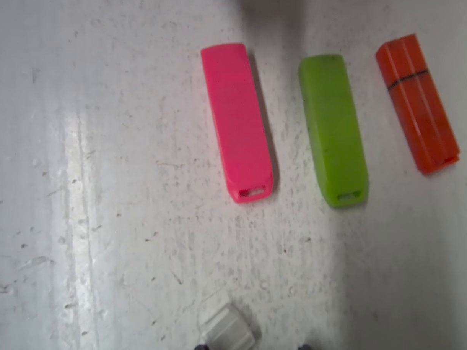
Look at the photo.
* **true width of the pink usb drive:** 18 mm.
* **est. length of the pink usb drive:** 57 mm.
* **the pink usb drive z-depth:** 99 mm.
